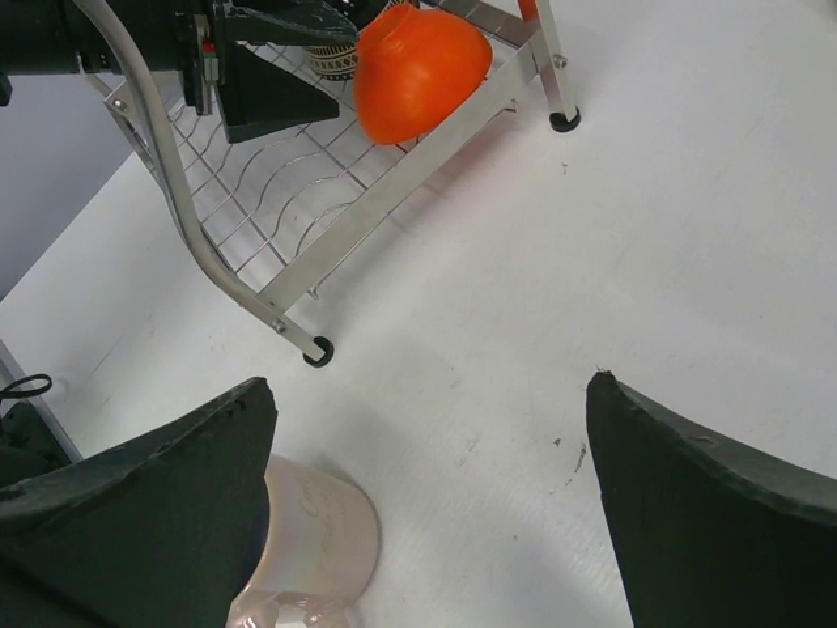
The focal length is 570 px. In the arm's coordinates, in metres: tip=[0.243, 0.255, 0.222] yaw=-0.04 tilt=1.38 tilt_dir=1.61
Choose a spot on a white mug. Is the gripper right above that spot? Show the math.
White mug: at (315, 568)
Going straight down, the gripper lands at: (565, 508)
Gap right in the picture ≈ -0.116 m
Gap up in the picture ≈ -0.034 m
Picture right, in the arm's axes = (cos(yaw), sin(yaw)) = (cos(-0.04), sin(-0.04)) = (0.999, -0.040)
Picture up, in the arm's axes = (-sin(yaw), cos(yaw)) = (0.040, 0.999)
Move = gap right × picture right + gap up × picture up = -0.116 × (0.999, -0.040) + (-0.034) × (0.040, 0.999) = (-0.117, -0.029) m
New position = tip + move = (0.243, 0.255) + (-0.117, -0.029) = (0.126, 0.226) m
Length of the move = √((-0.117)² + (-0.029)²) = 0.121 m
Lined up (within 0.02 m)? 0.121 ≥ 0.02, so no
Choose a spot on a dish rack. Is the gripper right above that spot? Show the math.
Dish rack: at (284, 196)
Going straight down, the gripper lands at: (565, 508)
Gap right in the picture ≈ -0.211 m
Gap up in the picture ≈ 0.268 m
Picture right, in the arm's axes = (cos(yaw), sin(yaw)) = (cos(-0.04), sin(-0.04)) = (0.999, -0.040)
Picture up, in the arm's axes = (-sin(yaw), cos(yaw)) = (0.040, 0.999)
Move = gap right × picture right + gap up × picture up = -0.211 × (0.999, -0.040) + 0.268 × (0.040, 0.999) = (-0.200, 0.276) m
New position = tip + move = (0.243, 0.255) + (-0.200, 0.276) = (0.043, 0.531) m
Length of the move = √((-0.200)² + 0.276²) = 0.341 m
Lined up (within 0.02 m)? 0.341 ≥ 0.02, so no
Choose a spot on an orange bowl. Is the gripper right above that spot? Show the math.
Orange bowl: at (423, 51)
Going straight down, the gripper lands at: (565, 508)
Gap right in the picture ≈ -0.045 m
Gap up in the picture ≈ 0.274 m
Picture right, in the arm's axes = (cos(yaw), sin(yaw)) = (cos(-0.04), sin(-0.04)) = (0.999, -0.040)
Picture up, in the arm's axes = (-sin(yaw), cos(yaw)) = (0.040, 0.999)
Move = gap right × picture right + gap up × picture up = -0.045 × (0.999, -0.040) + 0.274 × (0.040, 0.999) = (-0.034, 0.276) m
New position = tip + move = (0.243, 0.255) + (-0.034, 0.276) = (0.209, 0.531) m
Length of the move = √((-0.034)² + 0.276²) = 0.278 m
Lined up (within 0.02 m)? 0.278 ≥ 0.02, so no
